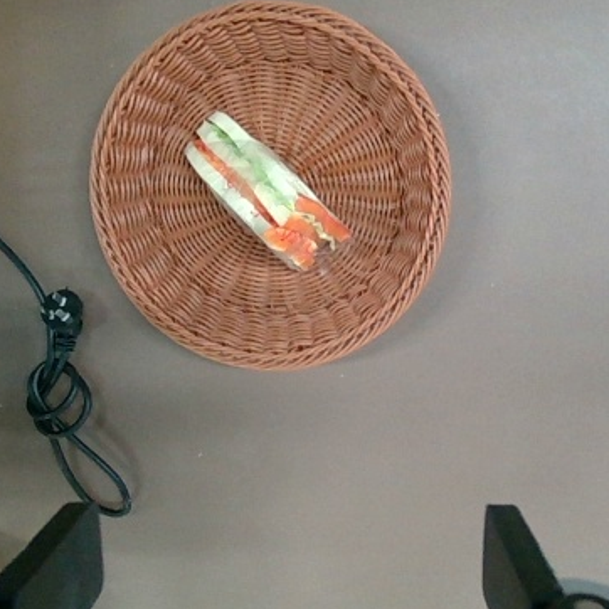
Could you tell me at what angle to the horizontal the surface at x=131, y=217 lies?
About 55 deg
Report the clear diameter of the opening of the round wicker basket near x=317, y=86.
About 11 inches
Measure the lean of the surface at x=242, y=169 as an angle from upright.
About 48 deg
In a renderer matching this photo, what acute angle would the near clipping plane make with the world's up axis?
About 78 deg
